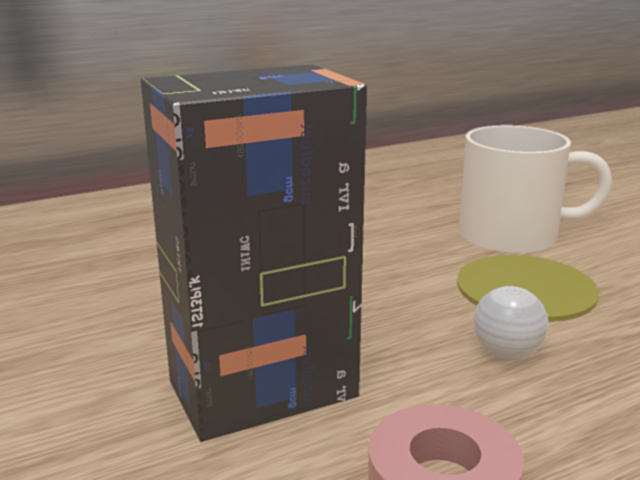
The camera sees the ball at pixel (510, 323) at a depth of 0.41 m.
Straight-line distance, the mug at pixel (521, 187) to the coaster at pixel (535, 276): 0.07 m.
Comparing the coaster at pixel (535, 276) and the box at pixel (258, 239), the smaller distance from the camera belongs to the box.
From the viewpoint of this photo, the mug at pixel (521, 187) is 0.55 m away.
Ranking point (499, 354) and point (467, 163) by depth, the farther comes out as point (467, 163).
